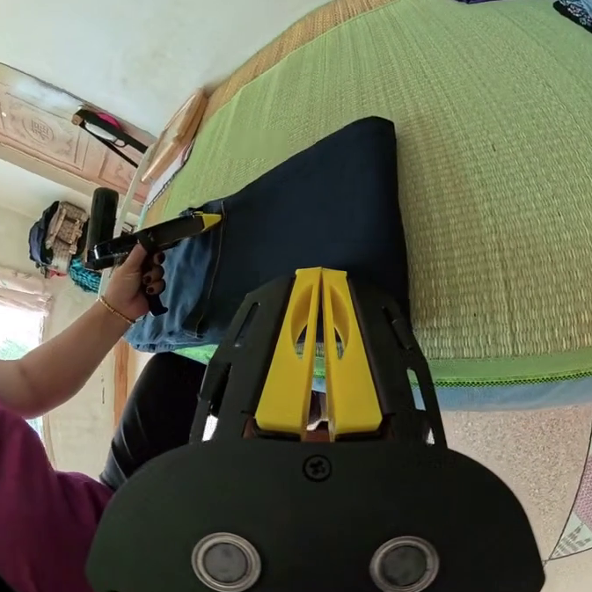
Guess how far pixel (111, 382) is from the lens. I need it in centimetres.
Estimated at 294.7 centimetres.

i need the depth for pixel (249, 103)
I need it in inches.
It's roughly 25.2 inches from the lens.

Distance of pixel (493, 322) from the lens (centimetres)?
It's roughly 17.0 centimetres from the lens.

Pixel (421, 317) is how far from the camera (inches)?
8.4 inches or so.

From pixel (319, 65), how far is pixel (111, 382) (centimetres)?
roughly 412.9 centimetres

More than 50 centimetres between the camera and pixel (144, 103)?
yes

